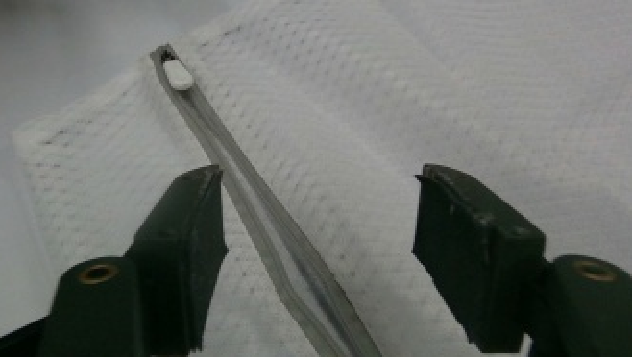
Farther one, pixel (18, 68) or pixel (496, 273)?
Pixel (18, 68)
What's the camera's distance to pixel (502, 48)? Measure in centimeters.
Approximately 19.9 cm
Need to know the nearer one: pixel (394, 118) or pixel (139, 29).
Pixel (394, 118)
